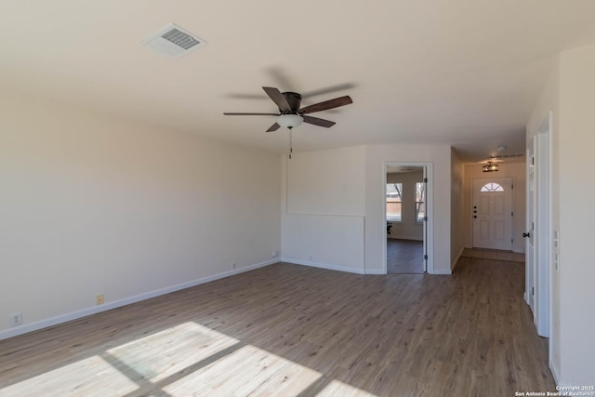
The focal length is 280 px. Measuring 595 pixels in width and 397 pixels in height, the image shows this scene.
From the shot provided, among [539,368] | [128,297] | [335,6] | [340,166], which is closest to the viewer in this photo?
[335,6]

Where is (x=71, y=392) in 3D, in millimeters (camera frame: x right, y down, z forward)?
(-1658, 1423, 2047)

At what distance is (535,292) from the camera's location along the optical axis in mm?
3217

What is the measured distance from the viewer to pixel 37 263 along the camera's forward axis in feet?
9.95

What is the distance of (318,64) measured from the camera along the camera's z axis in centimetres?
224

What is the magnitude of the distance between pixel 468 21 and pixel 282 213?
520 cm

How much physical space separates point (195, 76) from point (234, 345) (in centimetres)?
255

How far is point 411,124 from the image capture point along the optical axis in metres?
3.92

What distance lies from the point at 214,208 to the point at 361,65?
358 centimetres

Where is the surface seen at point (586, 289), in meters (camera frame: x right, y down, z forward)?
(2.00, 0.63, 1.94)

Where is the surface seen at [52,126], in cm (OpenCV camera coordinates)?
(-275, -80, 313)

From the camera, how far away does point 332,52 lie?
2068 millimetres

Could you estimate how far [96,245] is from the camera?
137 inches

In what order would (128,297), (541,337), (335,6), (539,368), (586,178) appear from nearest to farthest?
(335,6) → (586,178) → (539,368) → (541,337) → (128,297)

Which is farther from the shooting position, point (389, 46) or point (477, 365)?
point (477, 365)

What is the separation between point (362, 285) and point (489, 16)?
155 inches

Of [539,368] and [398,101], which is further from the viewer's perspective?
[398,101]

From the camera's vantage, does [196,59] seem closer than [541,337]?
Yes

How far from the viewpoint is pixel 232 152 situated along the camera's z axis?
5293mm

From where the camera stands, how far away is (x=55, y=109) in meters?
3.15

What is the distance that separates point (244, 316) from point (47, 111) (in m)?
3.23

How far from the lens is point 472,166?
26.7 feet

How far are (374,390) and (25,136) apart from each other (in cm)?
412
